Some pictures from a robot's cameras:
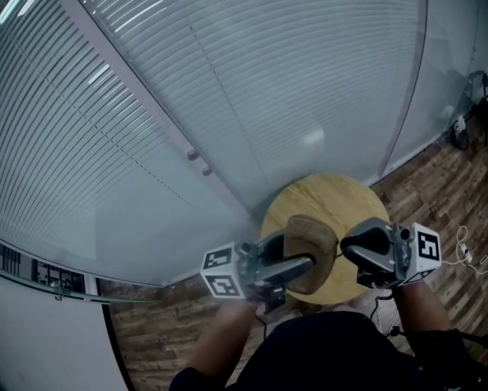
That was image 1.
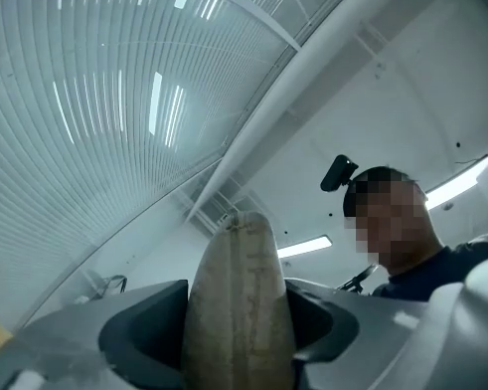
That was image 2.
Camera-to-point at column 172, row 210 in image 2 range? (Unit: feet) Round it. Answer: 5 feet
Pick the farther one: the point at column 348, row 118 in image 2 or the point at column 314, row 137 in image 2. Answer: the point at column 314, row 137 in image 2
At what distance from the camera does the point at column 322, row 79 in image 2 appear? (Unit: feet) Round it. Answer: 5 feet
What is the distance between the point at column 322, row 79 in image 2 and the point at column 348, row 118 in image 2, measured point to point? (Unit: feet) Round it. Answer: 2 feet
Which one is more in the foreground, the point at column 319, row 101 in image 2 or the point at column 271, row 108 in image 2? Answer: the point at column 271, row 108 in image 2
